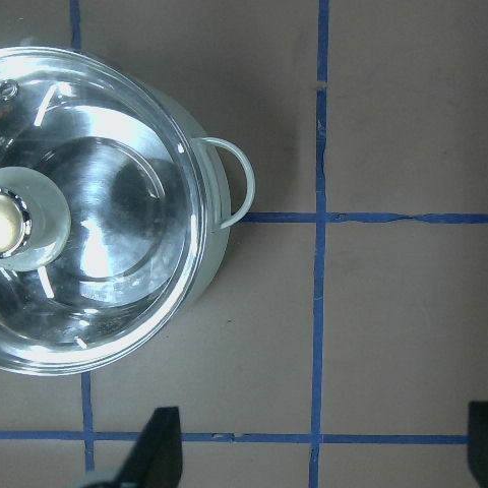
The distance separating the lid from the fingertips is 330 mm.
